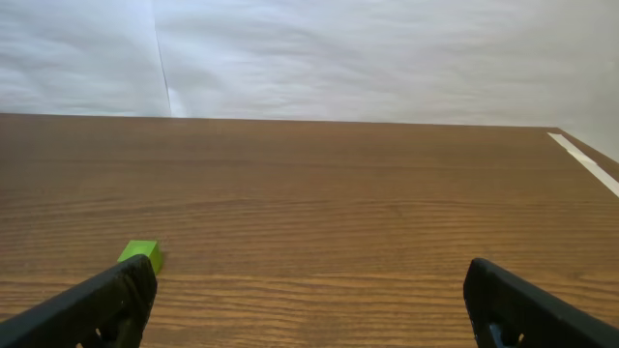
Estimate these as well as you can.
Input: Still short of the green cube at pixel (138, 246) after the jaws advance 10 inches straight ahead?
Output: No
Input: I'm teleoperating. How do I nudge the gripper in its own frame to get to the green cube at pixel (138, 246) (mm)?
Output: The gripper should go 166 millimeters left, 129 millimeters down and 159 millimeters forward.
